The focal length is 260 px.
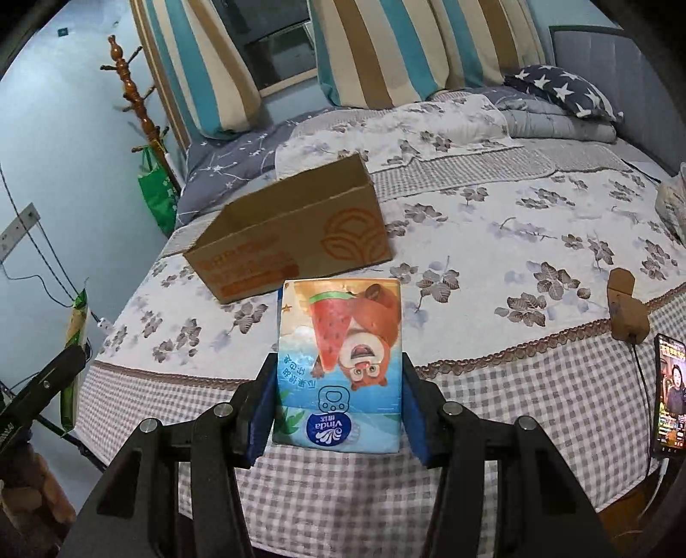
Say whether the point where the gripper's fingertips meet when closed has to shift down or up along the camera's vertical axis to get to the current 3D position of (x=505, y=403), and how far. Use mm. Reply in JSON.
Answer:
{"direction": "down", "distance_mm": 70}

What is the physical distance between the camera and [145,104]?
87.2cm

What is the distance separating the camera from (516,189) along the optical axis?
1.396ft

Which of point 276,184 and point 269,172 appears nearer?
point 276,184

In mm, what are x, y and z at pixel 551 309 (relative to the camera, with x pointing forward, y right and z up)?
(238, 261, -23)

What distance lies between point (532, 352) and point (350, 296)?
0.238m

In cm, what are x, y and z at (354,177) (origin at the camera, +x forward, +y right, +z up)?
(51.8, 4.2, 23.6)

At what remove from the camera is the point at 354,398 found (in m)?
0.094

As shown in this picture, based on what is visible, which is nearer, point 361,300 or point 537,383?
point 361,300

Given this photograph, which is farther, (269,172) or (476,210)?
(269,172)

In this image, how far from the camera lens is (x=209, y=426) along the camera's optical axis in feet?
0.218

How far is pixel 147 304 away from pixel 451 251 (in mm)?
716

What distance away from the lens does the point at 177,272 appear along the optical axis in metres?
0.647

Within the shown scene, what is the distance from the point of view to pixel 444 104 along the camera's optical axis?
69.8 centimetres

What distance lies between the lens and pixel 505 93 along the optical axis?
0.661m

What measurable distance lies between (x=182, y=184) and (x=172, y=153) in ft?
0.666

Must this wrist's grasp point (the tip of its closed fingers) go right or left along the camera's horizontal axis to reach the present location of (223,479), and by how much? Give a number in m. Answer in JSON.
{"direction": "left", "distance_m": 0.029}

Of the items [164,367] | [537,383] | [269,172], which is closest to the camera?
[537,383]

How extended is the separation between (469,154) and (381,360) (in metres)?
0.746

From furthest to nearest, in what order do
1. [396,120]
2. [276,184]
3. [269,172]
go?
[269,172]
[396,120]
[276,184]

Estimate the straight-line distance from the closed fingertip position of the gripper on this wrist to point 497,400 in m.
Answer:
0.181

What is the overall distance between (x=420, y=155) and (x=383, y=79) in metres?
0.612

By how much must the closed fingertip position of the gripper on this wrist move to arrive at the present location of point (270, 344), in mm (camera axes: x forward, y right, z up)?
(231, -92, -40)

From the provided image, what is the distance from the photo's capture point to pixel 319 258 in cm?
39.8

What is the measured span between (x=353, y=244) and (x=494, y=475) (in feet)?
1.112

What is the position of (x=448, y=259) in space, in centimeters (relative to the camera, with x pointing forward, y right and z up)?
(36.0, 16.6, 4.5)

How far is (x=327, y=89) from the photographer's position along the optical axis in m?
0.940
